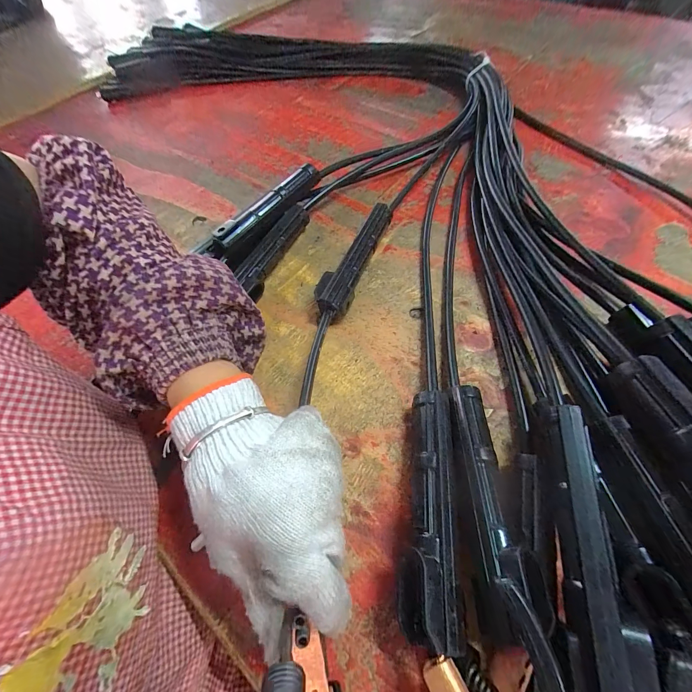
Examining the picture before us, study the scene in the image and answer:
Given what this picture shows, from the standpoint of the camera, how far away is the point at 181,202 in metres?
0.455

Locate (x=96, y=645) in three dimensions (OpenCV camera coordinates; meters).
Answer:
(-0.130, 0.156, 0.165)

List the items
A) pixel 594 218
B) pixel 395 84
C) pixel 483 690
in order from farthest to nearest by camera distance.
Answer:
pixel 395 84 → pixel 594 218 → pixel 483 690

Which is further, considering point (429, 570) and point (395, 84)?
point (395, 84)

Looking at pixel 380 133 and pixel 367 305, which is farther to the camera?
pixel 380 133

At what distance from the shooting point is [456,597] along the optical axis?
179mm

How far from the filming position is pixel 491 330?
316 mm

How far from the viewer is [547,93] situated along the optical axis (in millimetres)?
537

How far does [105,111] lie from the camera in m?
0.637

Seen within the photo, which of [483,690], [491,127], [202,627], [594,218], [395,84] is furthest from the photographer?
[395,84]

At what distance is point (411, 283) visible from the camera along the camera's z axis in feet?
1.159

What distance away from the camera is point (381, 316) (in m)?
0.332

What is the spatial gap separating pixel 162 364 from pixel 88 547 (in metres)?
0.098

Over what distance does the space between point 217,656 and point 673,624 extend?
1.068 feet

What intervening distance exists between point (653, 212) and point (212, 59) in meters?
0.751

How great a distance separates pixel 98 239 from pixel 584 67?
851 millimetres

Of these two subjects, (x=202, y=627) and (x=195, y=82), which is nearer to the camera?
(x=202, y=627)

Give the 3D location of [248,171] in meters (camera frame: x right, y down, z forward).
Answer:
(-0.149, -0.266, 0.485)

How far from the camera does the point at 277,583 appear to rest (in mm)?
146

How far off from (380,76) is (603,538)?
0.725 metres

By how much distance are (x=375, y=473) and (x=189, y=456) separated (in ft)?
0.471

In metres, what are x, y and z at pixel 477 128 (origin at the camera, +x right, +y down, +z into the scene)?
(0.193, -0.321, 0.467)

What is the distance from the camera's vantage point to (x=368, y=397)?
288mm
